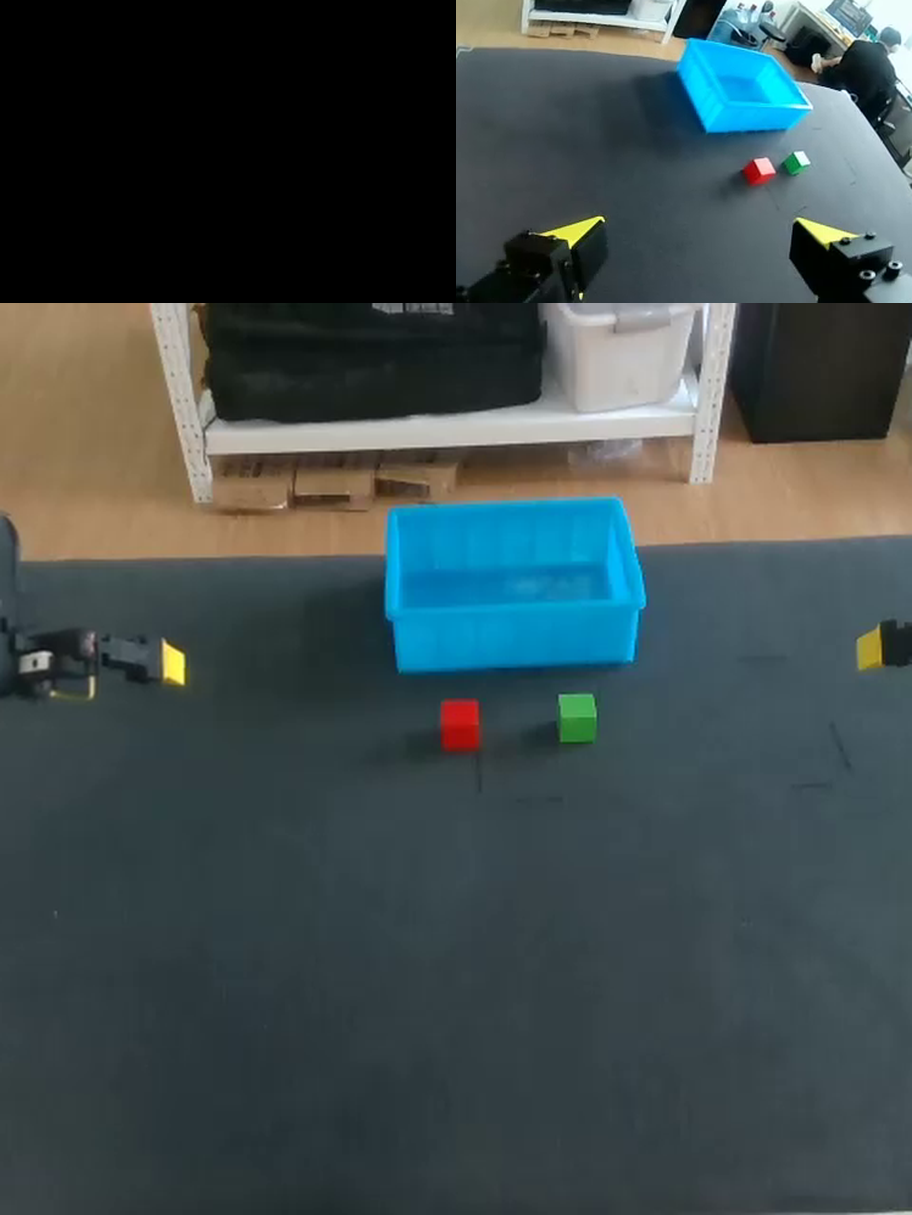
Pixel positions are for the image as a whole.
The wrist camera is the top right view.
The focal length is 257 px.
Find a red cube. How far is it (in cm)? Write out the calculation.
Position in the image: (759, 171)
Edge pixels: (749, 182), (769, 160)
Span in the image = √((769 - 749)² + (182 - 160)²) = 30 px
Actual span ≈ 4.4 cm
Depth = focal length · actual span / span in the image = 257 · 4.4 / 30 = 37.7 cm
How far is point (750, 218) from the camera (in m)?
0.33
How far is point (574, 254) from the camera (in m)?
0.08
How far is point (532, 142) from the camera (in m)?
0.27
